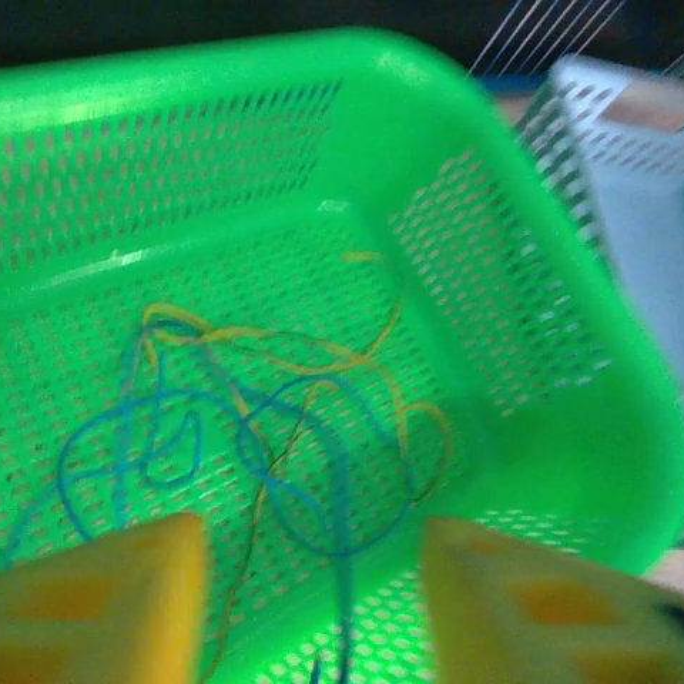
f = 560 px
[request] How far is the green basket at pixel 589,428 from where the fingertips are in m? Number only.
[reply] 0.219
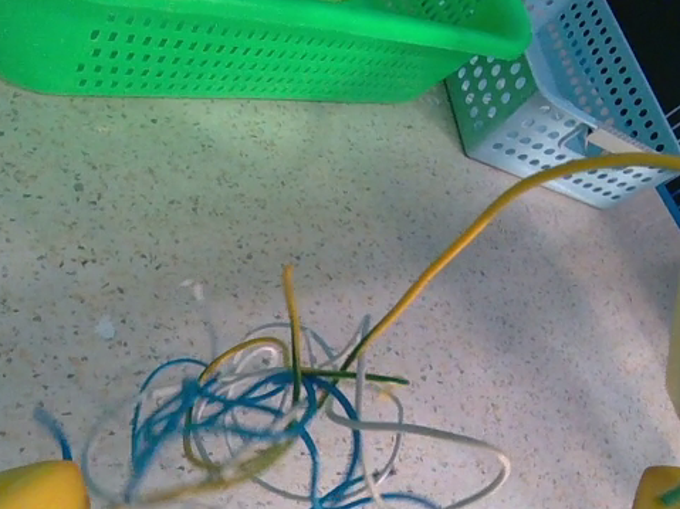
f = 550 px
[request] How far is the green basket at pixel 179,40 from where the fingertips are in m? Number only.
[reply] 0.222
